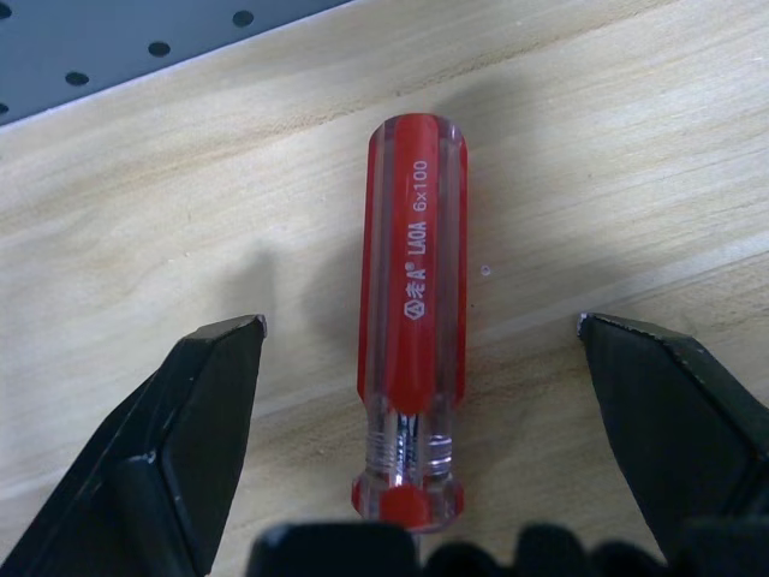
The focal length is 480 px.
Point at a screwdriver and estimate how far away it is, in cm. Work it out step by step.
Pixel: (415, 233)
Edges: (359, 323), (465, 324)
Size in pixels = sqrt((465 - 359)^2 + (324 - 323)^2) = 106 px
Real size: about 2.2 cm
Distance from the camera = focal length * real size / size in pixels = 480 * 2.2 / 106 = 10.0 cm
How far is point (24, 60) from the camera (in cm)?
12.1
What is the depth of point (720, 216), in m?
0.112
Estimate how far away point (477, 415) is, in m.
0.109
